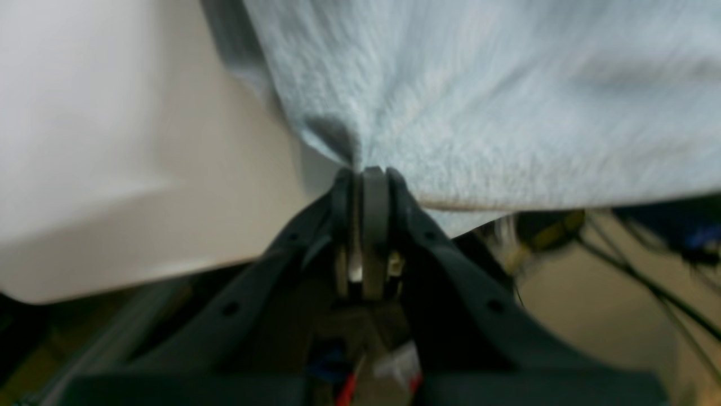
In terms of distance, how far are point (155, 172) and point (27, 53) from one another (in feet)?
0.300

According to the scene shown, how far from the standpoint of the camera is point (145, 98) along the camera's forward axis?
18.3cm

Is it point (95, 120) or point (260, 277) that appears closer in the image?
point (260, 277)

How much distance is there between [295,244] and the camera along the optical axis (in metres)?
0.084

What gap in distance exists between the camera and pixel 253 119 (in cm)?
18.6

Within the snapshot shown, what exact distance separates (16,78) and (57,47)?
0.034m

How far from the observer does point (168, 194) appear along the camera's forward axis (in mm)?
205

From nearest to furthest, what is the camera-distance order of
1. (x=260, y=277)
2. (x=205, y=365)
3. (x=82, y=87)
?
(x=205, y=365) < (x=260, y=277) < (x=82, y=87)

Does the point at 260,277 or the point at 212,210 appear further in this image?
the point at 212,210

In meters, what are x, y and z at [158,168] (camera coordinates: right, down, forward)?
(-0.136, -0.025, 0.199)

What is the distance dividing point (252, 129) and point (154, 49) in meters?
0.068

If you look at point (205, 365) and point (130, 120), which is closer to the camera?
point (205, 365)

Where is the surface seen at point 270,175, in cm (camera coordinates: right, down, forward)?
(-6.3, -2.0, 20.0)

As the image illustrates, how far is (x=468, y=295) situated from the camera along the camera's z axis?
0.065 metres

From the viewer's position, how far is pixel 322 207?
3.94 inches

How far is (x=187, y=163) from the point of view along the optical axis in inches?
7.78

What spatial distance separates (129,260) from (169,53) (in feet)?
0.485

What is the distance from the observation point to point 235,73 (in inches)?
6.94

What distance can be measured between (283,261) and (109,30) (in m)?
0.190

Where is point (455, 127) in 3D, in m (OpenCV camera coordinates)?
(0.047, -0.042, 0.162)

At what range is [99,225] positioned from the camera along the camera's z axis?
20.9cm

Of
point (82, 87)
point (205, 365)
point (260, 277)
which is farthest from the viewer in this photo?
point (82, 87)

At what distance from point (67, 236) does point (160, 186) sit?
3.10 inches
